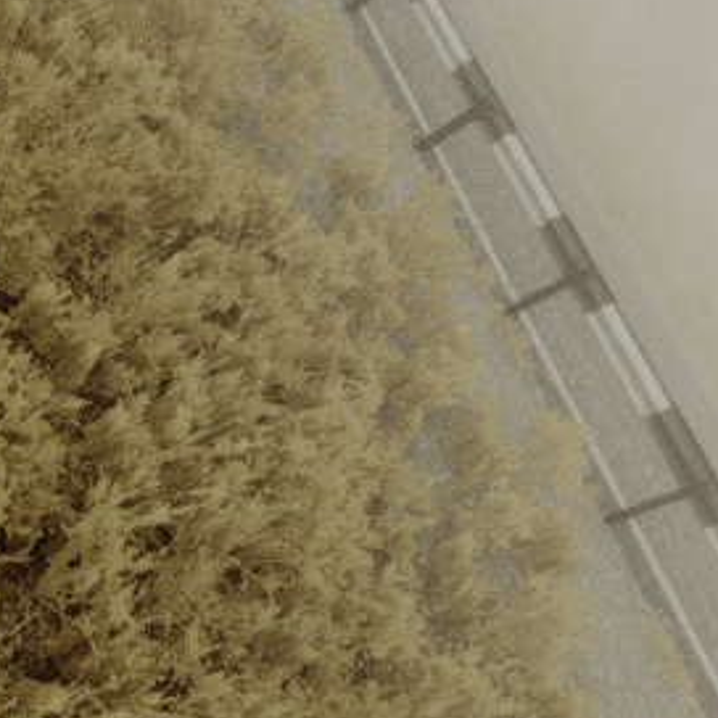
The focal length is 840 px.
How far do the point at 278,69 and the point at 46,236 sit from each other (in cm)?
396

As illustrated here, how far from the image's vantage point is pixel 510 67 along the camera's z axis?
1618cm

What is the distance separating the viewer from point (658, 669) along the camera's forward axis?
7490 mm

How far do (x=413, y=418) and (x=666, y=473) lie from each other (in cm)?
514

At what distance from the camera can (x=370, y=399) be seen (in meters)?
5.23

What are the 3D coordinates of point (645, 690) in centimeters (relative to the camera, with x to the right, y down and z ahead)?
(203, 235, 724)

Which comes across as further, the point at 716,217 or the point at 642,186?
the point at 716,217

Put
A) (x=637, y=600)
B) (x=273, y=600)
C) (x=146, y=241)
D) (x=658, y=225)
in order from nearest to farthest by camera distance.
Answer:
(x=273, y=600)
(x=146, y=241)
(x=637, y=600)
(x=658, y=225)

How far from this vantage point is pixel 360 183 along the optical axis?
6.88m

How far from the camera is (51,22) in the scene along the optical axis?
177 inches

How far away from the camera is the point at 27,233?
3.49 m

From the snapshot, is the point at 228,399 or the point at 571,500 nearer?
the point at 228,399

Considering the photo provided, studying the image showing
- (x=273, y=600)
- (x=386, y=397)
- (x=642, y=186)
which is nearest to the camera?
(x=273, y=600)

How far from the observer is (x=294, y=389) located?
511cm

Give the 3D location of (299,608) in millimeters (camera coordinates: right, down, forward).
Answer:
(-307, 1102, 4127)

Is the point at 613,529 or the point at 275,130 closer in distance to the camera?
the point at 275,130

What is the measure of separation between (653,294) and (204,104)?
1270 centimetres

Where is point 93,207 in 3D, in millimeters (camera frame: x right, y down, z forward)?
(-1257, -717, 3797)

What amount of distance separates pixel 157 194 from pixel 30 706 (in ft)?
8.68

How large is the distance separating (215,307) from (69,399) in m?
1.35

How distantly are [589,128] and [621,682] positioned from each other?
1604 centimetres

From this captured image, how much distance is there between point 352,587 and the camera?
4749mm

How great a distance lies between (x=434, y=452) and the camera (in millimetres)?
6158
